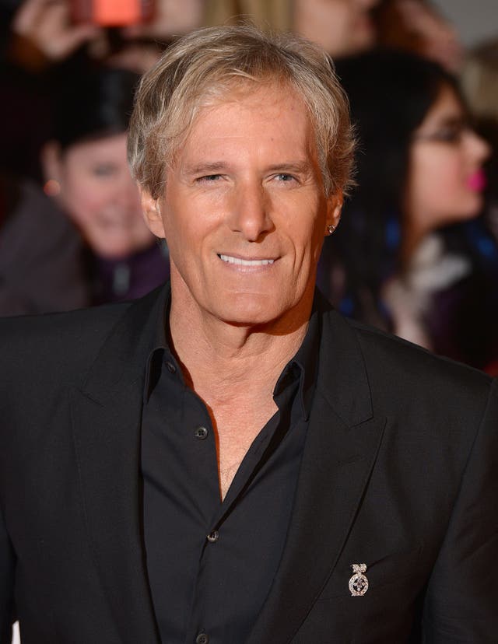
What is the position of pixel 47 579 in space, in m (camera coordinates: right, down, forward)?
(-0.33, 0.42, 3.28)

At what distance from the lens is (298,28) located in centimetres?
692

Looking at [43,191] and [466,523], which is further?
[43,191]

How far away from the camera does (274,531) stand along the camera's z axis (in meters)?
3.20

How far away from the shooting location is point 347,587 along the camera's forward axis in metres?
3.18

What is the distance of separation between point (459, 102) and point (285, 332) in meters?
3.99

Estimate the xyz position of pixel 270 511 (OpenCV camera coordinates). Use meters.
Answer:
(0.03, 0.30, 3.21)

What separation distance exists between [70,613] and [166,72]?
35.2 inches

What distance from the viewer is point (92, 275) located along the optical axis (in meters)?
6.95

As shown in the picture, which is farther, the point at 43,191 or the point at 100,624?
the point at 43,191

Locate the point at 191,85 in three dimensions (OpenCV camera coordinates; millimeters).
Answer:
(-91, -374, 3156)

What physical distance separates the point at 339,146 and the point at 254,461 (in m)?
0.59

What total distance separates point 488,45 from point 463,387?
399 centimetres

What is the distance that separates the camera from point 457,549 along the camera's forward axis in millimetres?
3300

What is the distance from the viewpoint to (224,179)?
315cm

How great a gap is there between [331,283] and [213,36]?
3.90 meters

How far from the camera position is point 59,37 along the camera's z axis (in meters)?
6.74

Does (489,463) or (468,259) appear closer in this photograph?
(489,463)

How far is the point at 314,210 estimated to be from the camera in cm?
325

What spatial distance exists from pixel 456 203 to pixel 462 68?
1.70 ft

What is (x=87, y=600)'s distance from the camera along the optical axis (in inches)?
126
